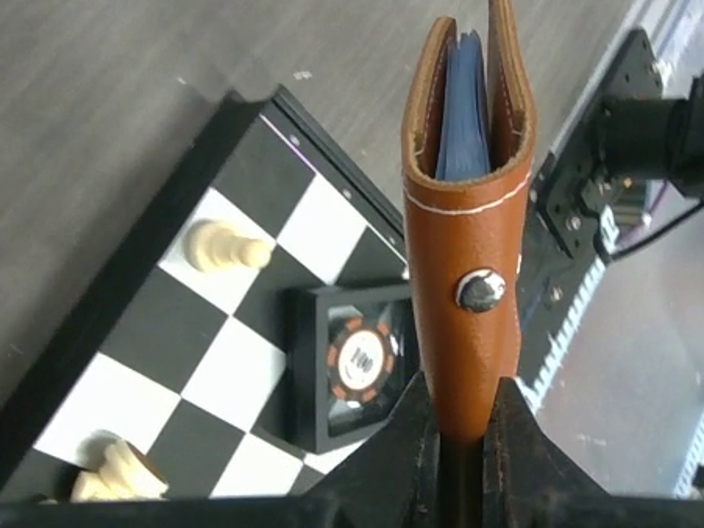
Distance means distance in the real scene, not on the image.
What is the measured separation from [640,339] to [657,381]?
0.072 meters

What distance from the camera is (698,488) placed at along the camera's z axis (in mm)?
744

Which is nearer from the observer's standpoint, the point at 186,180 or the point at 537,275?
the point at 186,180

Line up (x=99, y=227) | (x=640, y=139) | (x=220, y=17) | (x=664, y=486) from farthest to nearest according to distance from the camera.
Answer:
(x=664, y=486)
(x=640, y=139)
(x=220, y=17)
(x=99, y=227)

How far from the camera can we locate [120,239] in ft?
0.936

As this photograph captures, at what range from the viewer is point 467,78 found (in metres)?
0.103

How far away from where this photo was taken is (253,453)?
0.291m

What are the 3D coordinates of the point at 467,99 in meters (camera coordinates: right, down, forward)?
(0.017, -0.024, 0.100)

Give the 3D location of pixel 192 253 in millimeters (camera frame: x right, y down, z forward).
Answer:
(-57, -3, 261)

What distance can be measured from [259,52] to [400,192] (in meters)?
0.109

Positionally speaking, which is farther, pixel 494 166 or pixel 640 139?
pixel 640 139

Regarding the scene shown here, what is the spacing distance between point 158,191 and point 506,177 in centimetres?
23.5

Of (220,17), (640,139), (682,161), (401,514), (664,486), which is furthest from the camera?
(664,486)

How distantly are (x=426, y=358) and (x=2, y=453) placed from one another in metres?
0.198

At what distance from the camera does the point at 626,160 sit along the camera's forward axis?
0.487m

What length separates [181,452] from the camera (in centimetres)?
26.9

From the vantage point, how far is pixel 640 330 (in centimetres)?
61.0

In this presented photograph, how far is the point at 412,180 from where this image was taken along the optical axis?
0.266 ft

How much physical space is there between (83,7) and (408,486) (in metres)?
0.246

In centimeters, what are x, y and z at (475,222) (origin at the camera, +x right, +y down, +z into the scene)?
(1.5, -0.5, 8.1)

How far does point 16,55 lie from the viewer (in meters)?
0.257

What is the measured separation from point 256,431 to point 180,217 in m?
0.094

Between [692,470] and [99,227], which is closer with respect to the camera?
[99,227]
